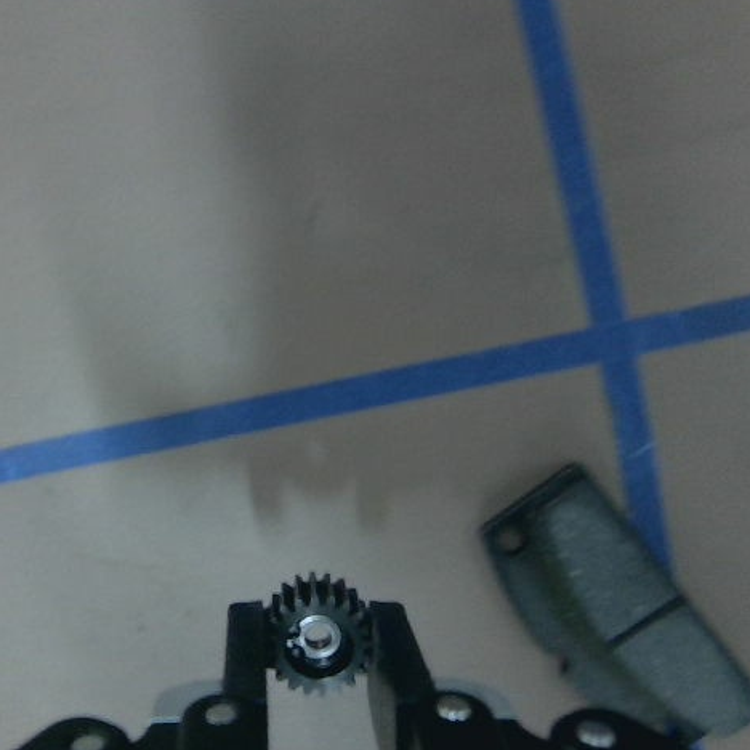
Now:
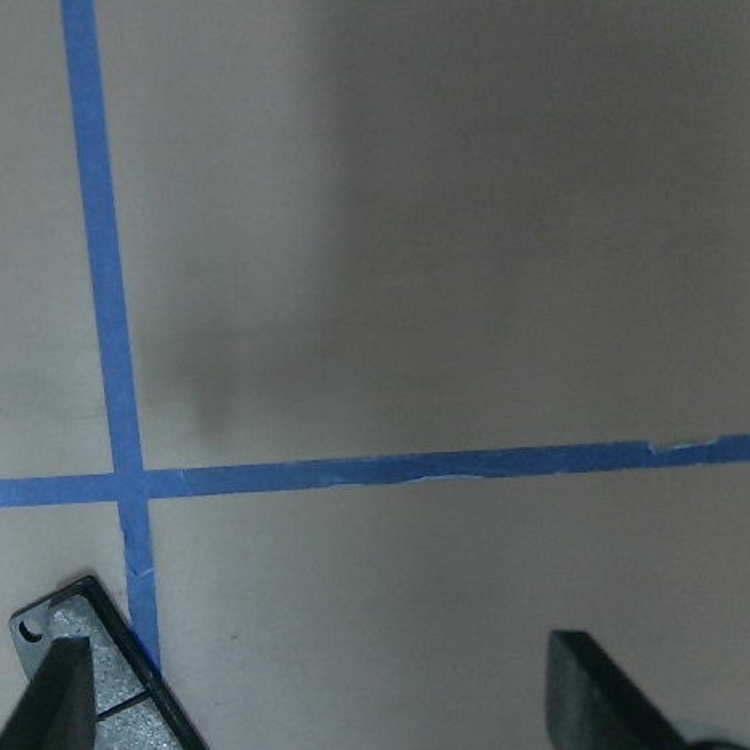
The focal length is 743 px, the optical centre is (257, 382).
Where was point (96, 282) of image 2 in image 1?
[550, 92]
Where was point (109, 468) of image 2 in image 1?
[584, 323]
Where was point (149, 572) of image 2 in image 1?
[647, 450]
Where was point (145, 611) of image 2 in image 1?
[646, 501]
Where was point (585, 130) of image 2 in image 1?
out of view
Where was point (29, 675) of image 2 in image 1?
[514, 600]
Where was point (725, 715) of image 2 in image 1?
out of view
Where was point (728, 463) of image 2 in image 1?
out of view
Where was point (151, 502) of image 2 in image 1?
[641, 358]
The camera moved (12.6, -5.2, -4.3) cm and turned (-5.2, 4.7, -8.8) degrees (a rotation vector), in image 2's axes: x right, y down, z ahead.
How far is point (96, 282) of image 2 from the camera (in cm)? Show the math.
Same point in image 1: (550, 92)
Lens distortion: small
With the camera's turn undone = (550, 92) rotated by (5.2, -4.7, 8.8) degrees = (537, 67)
Shift in x = 537 - 96 = 441 px
Pixels from centre = 537 - 257 = 280 px
Depth = (focal length × move right - pixels from centre × move ahead) / shift = (743 × 12.6 - 280 × (-4.3)) / 441 = (9361.8 - (-1204)) / 441 = 10565.8 / 441 = 24.0 cm
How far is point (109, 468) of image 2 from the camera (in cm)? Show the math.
Same point in image 1: (584, 323)
Lens distortion: small
With the camera's turn undone = (584, 323) rotated by (5.2, -4.7, 8.8) degrees = (526, 303)
Shift in x = 526 - 109 = 417 px
Pixels from centre = 526 - 257 = 269 px
Depth = (focal length × move right - pixels from centre × move ahead) / shift = (743 × 12.6 - 269 × (-4.3)) / 417 = (9361.8 - (-1156.7)) / 417 = 10518.5 / 417 = 25.2 cm
